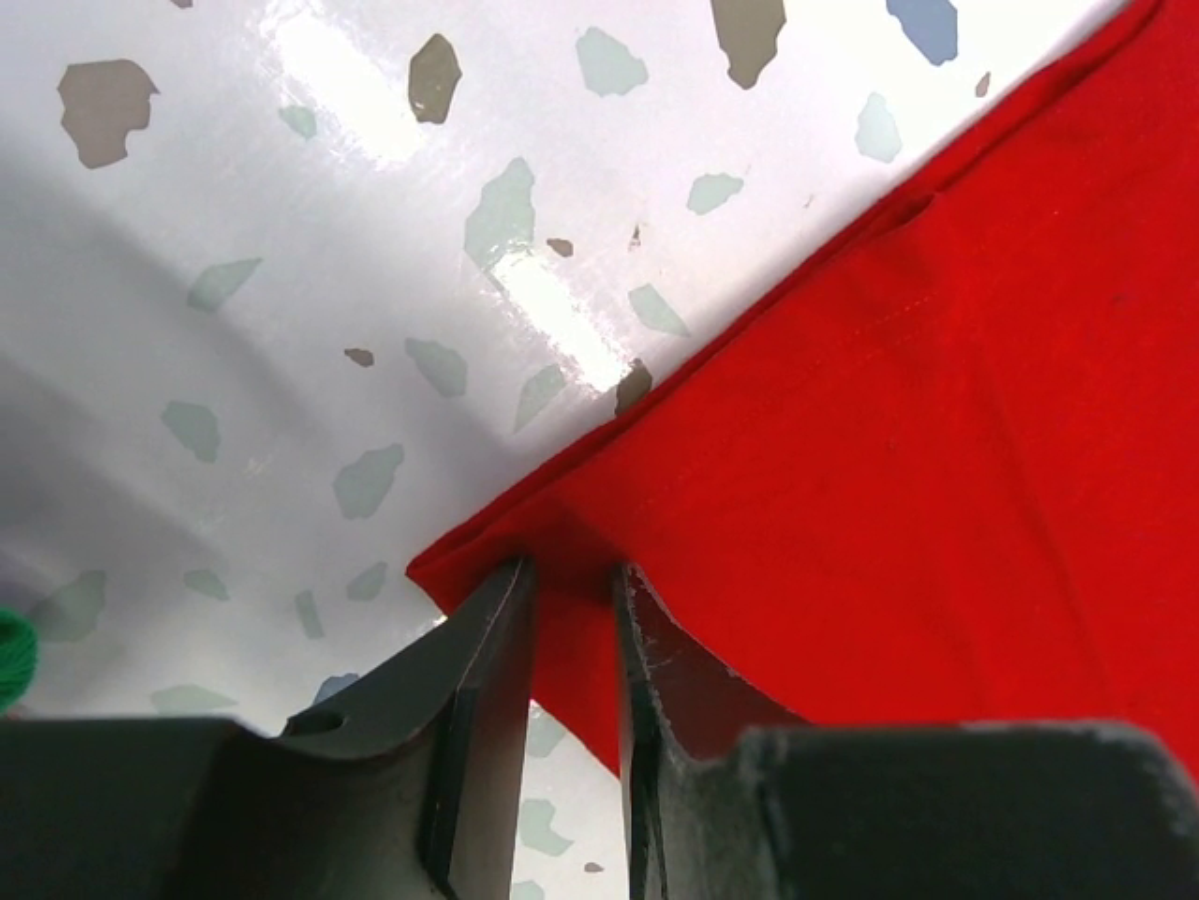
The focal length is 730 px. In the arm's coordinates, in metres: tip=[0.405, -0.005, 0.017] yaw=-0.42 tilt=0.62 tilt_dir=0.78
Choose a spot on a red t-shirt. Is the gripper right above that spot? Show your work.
Red t-shirt: pixel (900, 434)
Going straight down, the gripper lands at: (565, 564)
Gap right in the image ≈ 0.078 m
Gap up in the image ≈ 0.024 m
Image right, in the arm's axes = (cos(yaw), sin(yaw)) = (cos(-0.42), sin(-0.42)) = (0.913, -0.408)
Image up, in the arm's axes = (-sin(yaw), cos(yaw)) = (0.408, 0.913)
Move = gap right × image right + gap up × image up = 0.078 × (0.913, -0.408) + 0.024 × (0.408, 0.913) = (0.081, -0.010) m
New position = tip + move = (0.405, -0.005) + (0.081, -0.010) = (0.486, -0.015) m
Distance to move = √(0.081² + (-0.010)²) = 0.082 m
Lined up (within 0.02 m)? 0.082 ≥ 0.02, so no
